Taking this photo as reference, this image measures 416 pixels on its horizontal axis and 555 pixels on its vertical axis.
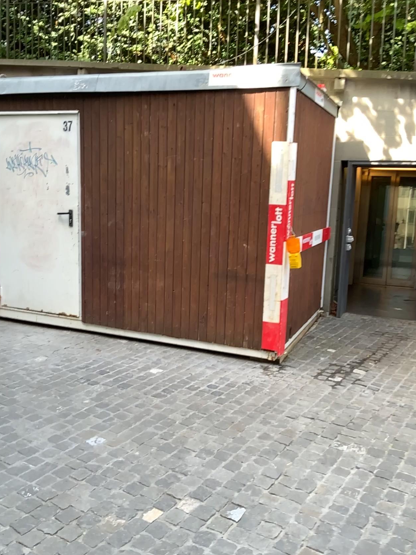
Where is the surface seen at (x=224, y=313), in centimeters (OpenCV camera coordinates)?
(15, 32, 472)

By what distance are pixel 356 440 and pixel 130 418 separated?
144cm

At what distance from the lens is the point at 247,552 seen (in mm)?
2246

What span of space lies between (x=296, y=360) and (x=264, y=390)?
0.80 meters

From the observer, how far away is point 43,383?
3.98 metres

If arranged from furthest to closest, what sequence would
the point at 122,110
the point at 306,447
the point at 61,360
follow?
1. the point at 122,110
2. the point at 61,360
3. the point at 306,447

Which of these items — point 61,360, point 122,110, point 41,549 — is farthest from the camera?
point 122,110

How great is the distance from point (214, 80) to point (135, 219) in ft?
4.65

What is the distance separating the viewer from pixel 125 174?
488 centimetres

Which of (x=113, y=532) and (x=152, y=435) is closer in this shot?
(x=113, y=532)

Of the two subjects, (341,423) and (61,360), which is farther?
(61,360)

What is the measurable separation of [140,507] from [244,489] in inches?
21.1

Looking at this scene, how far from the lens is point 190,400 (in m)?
3.78

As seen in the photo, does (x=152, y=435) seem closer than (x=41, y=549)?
No

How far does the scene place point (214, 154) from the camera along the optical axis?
4524 millimetres

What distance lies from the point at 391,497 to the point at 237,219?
2.54 m

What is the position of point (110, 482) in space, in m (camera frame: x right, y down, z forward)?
(-0.50, 1.05, 2.73)

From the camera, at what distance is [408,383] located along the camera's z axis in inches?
167

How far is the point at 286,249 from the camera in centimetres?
436

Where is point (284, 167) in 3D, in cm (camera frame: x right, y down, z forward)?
(65, -94, 449)

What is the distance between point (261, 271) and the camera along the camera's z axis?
450cm

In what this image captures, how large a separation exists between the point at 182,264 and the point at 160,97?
148 cm

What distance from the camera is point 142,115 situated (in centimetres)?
475
